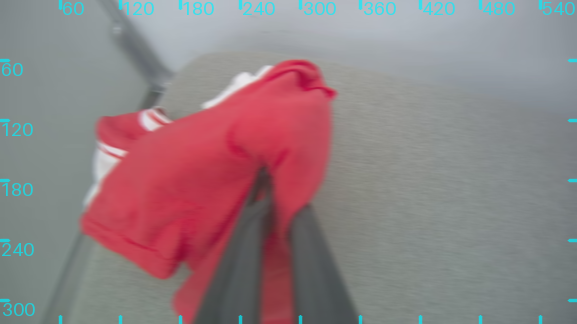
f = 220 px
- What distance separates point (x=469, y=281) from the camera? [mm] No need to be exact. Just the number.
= 189
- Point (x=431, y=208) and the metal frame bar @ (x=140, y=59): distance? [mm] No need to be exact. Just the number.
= 629
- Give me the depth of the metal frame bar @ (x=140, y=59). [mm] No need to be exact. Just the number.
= 502
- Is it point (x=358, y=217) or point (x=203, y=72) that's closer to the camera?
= point (x=358, y=217)
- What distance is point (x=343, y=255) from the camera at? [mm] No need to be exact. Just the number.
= 195
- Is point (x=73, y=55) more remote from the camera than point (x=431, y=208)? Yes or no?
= Yes.
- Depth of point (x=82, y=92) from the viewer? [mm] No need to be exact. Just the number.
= 390
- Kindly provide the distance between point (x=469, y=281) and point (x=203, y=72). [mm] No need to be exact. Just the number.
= 377
